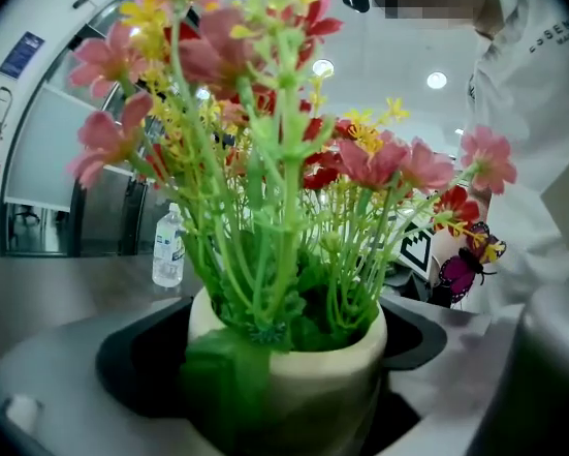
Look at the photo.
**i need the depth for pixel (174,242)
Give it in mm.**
318 mm

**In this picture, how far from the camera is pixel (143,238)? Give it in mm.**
1844 mm

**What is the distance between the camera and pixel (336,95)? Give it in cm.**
346.1 cm

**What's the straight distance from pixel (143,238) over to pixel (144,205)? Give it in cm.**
49.0 cm

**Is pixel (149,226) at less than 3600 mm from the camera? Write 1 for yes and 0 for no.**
1

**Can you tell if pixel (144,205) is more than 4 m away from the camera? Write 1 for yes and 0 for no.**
0

